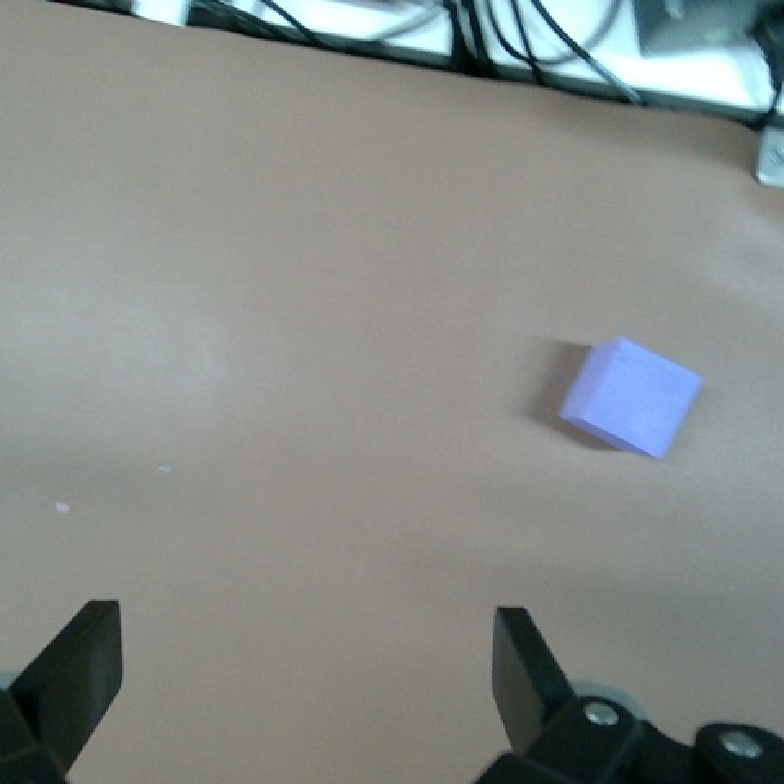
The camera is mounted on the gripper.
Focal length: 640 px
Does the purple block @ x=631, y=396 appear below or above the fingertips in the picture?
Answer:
The purple block @ x=631, y=396 appears above the fingertips in the picture.
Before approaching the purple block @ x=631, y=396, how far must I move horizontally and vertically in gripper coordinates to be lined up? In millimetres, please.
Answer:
The gripper should go 200 millimetres right and 41 millimetres up.
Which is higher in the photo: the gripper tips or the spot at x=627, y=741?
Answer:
In the photo, the gripper tips appear higher than the spot at x=627, y=741.
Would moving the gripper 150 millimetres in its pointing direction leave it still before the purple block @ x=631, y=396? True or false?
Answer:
True.
